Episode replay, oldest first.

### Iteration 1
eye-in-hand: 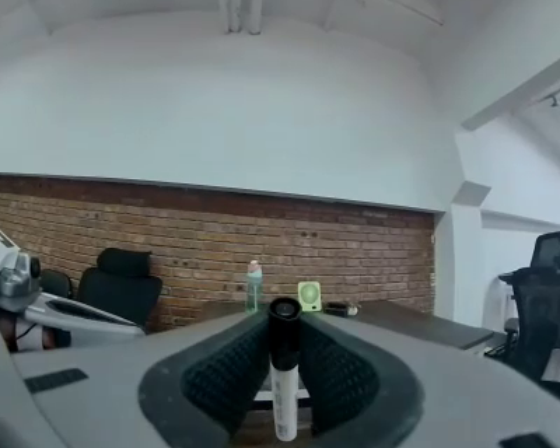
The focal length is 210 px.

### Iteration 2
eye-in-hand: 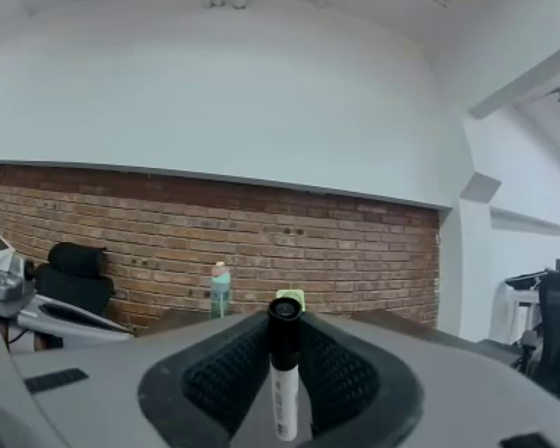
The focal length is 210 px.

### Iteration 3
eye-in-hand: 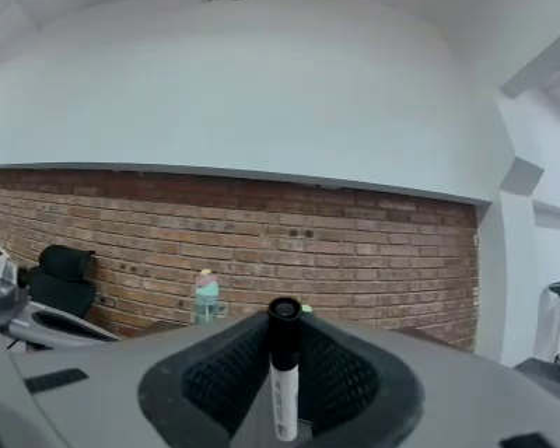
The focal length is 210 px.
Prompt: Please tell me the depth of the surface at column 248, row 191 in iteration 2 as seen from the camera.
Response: 1.13 m

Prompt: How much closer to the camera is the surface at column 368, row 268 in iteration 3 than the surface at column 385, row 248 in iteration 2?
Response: 0.29 m

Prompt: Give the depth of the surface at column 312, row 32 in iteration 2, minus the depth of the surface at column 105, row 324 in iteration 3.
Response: 0.37 m

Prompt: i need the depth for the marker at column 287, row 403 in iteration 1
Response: 0.11 m

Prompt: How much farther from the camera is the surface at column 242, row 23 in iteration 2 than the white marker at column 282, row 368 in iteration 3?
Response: 1.00 m

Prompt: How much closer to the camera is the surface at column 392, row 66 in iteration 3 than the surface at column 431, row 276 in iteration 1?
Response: 0.48 m

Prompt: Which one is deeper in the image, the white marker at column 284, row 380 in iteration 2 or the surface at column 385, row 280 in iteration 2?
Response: The surface at column 385, row 280 in iteration 2

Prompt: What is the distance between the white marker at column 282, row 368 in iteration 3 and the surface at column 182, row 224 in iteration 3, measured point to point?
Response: 0.93 m

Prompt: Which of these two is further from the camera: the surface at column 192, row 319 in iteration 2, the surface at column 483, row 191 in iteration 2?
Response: The surface at column 483, row 191 in iteration 2

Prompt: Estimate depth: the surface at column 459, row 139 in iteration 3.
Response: 0.94 m

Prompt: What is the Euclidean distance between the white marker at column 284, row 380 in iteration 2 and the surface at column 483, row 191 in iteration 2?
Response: 1.78 m

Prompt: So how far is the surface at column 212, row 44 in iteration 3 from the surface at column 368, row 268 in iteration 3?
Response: 1.47 m

